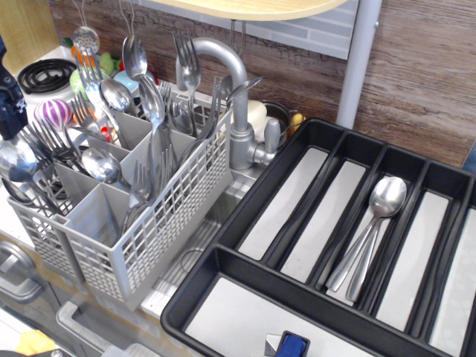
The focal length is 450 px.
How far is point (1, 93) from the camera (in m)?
0.379
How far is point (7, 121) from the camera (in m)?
0.394
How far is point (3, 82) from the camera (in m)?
0.372
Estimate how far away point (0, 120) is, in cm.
39.4
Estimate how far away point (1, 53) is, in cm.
39.2
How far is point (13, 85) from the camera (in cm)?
37.0
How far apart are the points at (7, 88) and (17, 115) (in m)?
0.052
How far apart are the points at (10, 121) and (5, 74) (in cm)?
4.2
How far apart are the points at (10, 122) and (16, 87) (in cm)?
4.0
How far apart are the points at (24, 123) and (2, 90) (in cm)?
6.4
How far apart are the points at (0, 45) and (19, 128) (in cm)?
7.6
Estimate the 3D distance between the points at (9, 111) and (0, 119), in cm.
1.1
